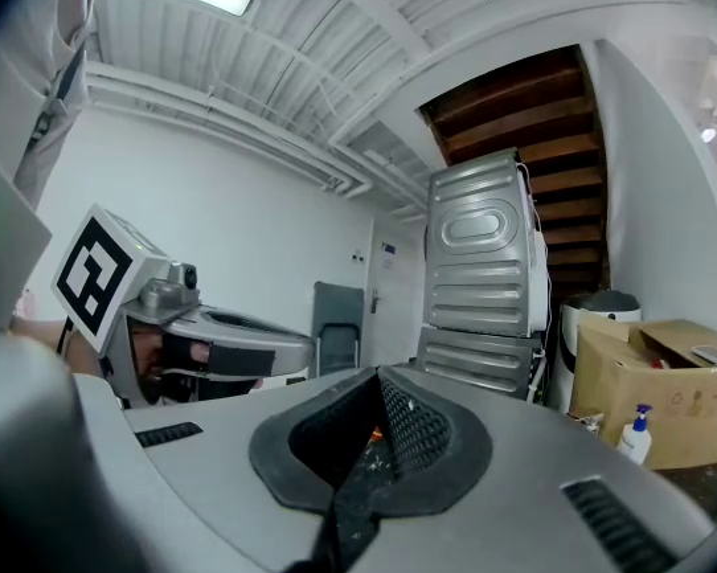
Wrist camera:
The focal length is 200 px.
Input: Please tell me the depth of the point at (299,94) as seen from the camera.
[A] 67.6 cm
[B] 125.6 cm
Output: B
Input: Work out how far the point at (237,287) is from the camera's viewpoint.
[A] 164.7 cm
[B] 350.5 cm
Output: A
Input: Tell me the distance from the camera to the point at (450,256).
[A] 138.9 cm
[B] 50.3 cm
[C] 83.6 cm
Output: C
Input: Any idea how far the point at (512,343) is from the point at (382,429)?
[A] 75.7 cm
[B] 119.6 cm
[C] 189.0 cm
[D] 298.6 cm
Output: A
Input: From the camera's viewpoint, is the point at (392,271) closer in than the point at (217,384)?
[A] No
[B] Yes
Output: A
